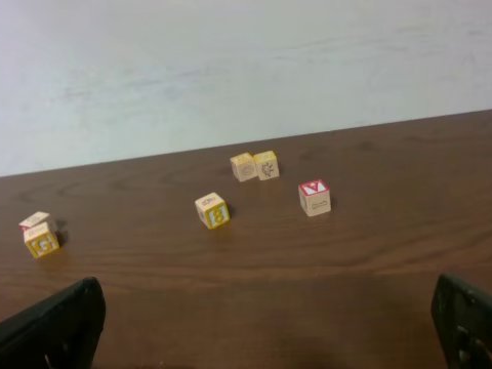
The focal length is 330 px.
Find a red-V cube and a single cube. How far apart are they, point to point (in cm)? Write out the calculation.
Red-V cube: at (315, 197), depth ≈ 38.9 cm
Single cube: at (212, 209), depth ≈ 40.2 cm
Gap across the image ≈ 12.3 cm
Depth gap = 40.2 - 38.9 = 1.3 cm
Total distance = sqrt(gap across the image^2 + depth gap^2) = sqrt(12.3^2 + 1.3^2) = 12.4 cm
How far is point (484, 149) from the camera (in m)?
0.456
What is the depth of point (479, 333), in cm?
7.6
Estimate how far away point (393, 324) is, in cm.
26.2
